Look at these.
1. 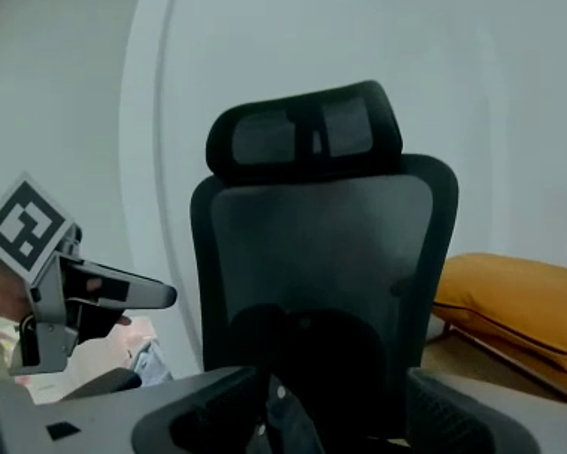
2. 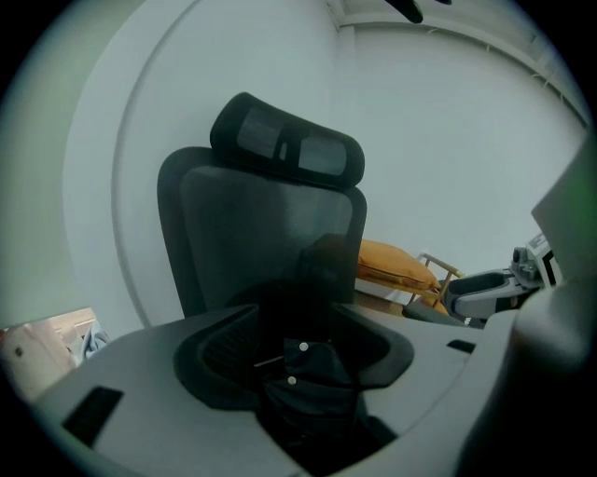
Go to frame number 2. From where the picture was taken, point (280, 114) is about 28.1cm away.
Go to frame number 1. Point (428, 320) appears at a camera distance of 29.7cm.
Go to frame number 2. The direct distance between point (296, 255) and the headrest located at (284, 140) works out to 27.9cm.
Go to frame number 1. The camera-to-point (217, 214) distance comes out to 51.4cm.
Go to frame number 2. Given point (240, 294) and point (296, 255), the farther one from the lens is point (296, 255).
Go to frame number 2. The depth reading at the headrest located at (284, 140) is 29.9cm.
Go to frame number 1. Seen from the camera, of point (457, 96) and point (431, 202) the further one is point (457, 96).
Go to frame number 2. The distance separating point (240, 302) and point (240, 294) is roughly 1.7cm.
